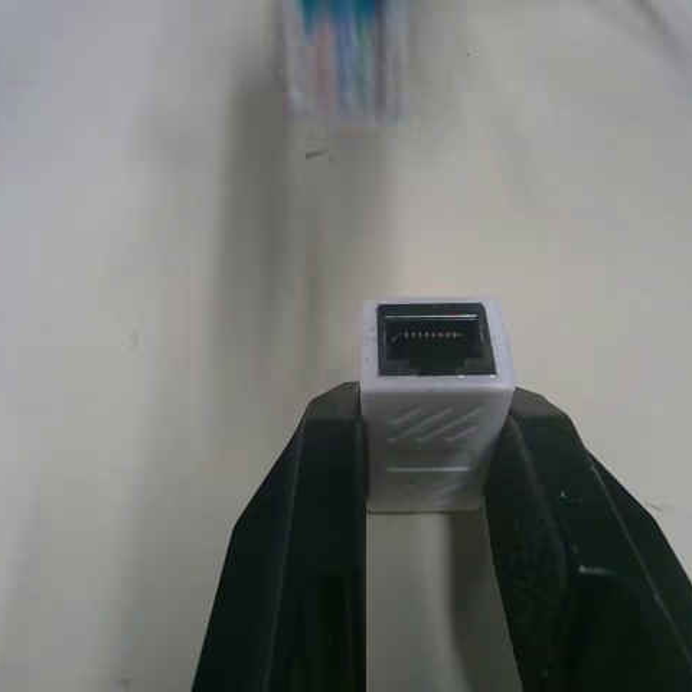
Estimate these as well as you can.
depth to the white coupler seen at (433, 413): 3 inches.
